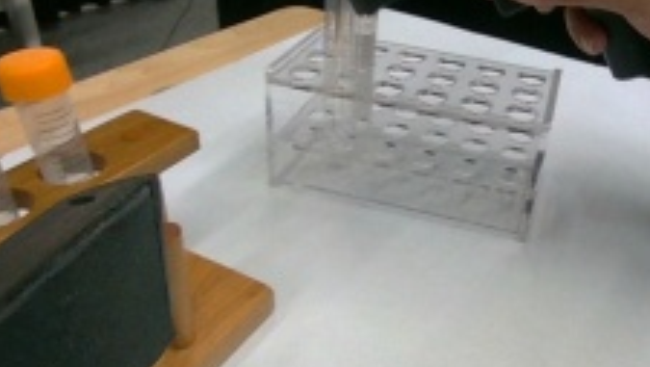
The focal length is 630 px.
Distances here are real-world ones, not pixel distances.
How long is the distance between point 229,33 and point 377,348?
17.62 inches

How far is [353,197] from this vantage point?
0.369m

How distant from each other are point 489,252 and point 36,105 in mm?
222

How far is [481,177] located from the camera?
329 millimetres

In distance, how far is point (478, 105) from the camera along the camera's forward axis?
0.324m

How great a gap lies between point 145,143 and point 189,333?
0.076 metres

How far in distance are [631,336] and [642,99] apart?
284mm

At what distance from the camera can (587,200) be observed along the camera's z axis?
0.368 meters

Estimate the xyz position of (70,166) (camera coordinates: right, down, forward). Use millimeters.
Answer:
(-88, -6, 232)

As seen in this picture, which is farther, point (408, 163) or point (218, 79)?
point (218, 79)

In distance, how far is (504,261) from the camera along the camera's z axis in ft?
1.058

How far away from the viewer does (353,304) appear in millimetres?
297

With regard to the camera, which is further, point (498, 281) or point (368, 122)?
point (368, 122)

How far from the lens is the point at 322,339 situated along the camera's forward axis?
281mm

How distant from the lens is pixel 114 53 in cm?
210.8

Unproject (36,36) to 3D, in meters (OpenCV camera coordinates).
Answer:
(-0.742, -0.384, 1.734)

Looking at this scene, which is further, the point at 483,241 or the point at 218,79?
the point at 218,79
